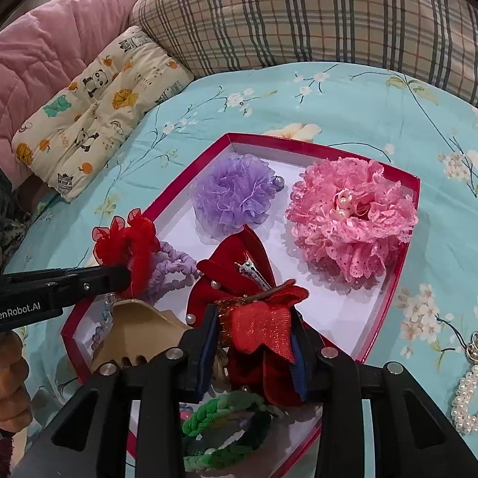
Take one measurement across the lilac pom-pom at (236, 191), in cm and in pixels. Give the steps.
True span ≈ 7.0 cm
Edges: (193, 207), (272, 179)
Span in pixels = √((272 - 193)² + (207 - 179)²) = 84 px
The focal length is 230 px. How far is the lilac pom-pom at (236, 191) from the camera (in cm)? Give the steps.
Distance from the camera = focal length × true span / span in pixels = 230 × 7.0 / 84 = 19.2 cm
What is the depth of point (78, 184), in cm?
35.7
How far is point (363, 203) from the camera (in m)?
0.13
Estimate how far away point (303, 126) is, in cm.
23.7
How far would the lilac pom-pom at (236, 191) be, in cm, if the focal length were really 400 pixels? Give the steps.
Distance from the camera = focal length × true span / span in pixels = 400 × 7.0 / 84 = 33.3 cm
